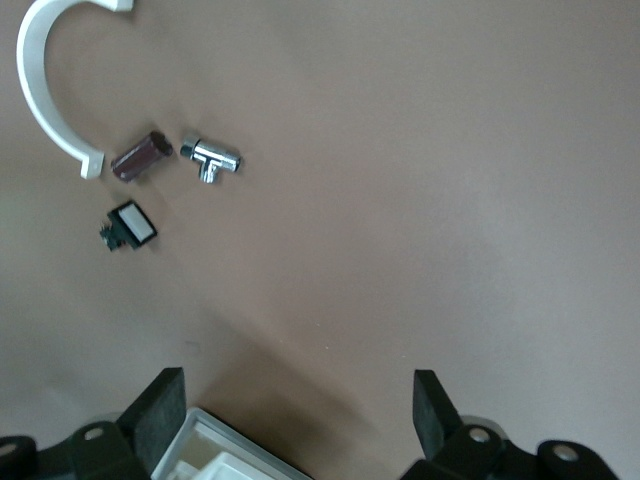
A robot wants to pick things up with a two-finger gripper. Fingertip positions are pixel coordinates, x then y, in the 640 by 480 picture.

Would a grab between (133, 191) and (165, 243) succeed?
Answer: No

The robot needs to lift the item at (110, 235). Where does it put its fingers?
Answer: [[109, 193], [151, 255]]

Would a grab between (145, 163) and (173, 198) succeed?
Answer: No

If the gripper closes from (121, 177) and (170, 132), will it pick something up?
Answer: Yes

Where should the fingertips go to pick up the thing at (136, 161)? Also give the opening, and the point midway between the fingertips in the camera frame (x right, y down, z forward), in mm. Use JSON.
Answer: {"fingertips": [[131, 136], [159, 175]], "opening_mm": 48, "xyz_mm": [-191, -94, 414]}

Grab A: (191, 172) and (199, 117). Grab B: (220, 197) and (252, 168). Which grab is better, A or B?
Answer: A

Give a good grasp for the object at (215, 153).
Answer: [[202, 186], [219, 135]]

